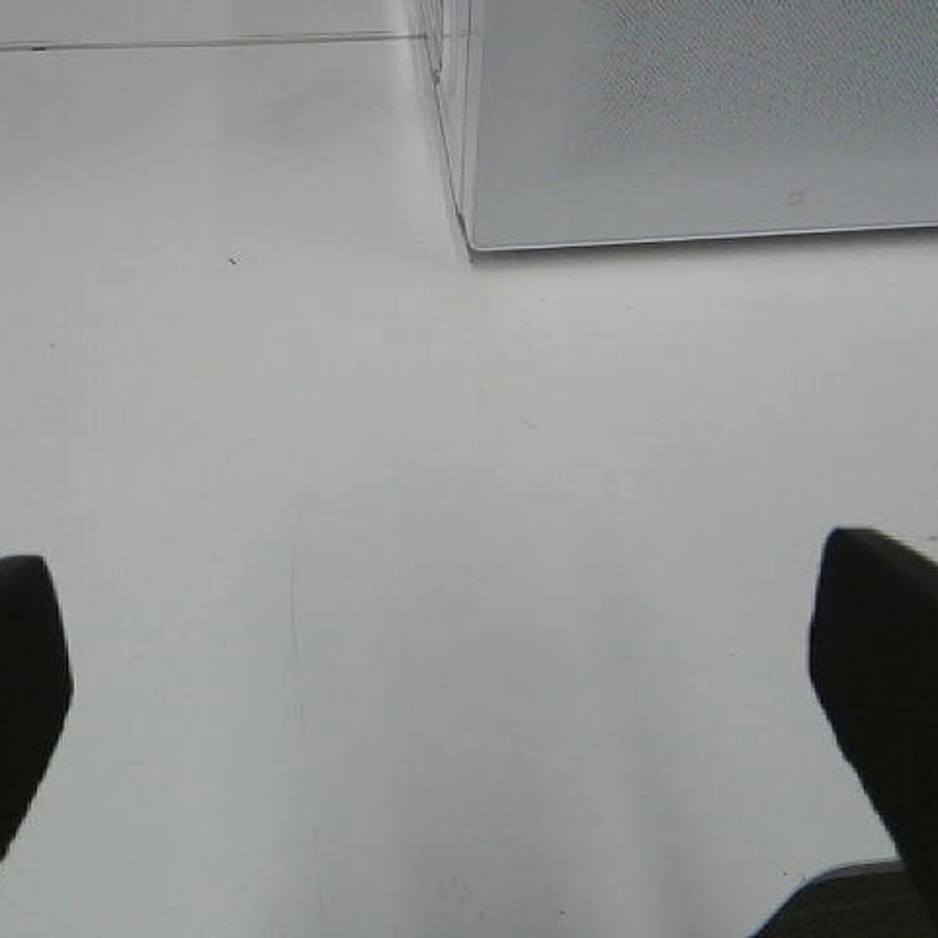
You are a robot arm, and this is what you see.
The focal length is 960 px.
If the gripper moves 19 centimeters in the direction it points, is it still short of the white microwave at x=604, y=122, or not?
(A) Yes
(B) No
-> (A)
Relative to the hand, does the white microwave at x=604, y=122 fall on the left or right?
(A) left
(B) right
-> (B)
